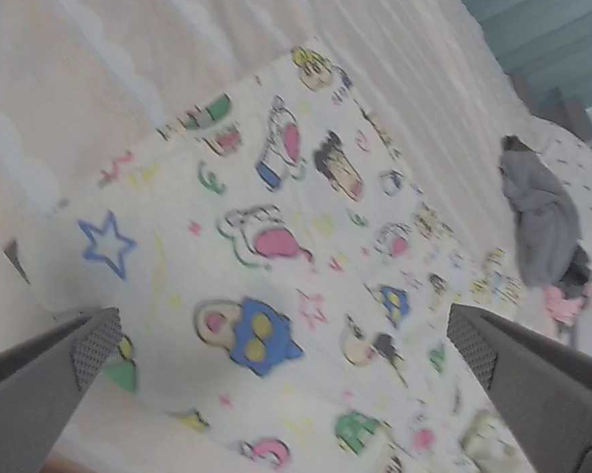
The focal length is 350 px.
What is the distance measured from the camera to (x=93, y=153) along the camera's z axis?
0.509ft

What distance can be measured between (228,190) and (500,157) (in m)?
0.733

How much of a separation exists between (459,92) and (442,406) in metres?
0.535

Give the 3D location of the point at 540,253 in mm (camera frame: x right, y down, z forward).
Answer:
(472, 56, 617)

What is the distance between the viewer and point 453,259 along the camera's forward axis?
405 mm

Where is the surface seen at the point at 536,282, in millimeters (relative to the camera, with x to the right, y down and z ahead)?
(468, 113, 629)

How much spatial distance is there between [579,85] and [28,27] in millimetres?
2106

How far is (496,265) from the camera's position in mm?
485

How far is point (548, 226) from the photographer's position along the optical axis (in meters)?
0.630

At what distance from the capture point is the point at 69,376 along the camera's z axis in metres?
0.077

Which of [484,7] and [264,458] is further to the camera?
[484,7]

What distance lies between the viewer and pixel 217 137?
20.1 centimetres

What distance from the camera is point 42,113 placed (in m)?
0.138

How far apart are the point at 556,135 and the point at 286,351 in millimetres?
1410

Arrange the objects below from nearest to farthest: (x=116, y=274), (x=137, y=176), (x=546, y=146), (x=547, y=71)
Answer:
(x=116, y=274)
(x=137, y=176)
(x=546, y=146)
(x=547, y=71)

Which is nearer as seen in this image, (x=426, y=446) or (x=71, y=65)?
(x=71, y=65)

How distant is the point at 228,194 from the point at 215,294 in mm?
55

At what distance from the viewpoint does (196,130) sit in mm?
194

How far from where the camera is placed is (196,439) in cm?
17.2

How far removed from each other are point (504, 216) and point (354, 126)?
48.6cm

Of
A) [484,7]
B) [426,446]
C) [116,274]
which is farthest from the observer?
[484,7]

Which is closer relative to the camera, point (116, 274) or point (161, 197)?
point (116, 274)

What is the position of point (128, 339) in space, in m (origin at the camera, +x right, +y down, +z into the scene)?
(-0.071, 0.047, 0.144)
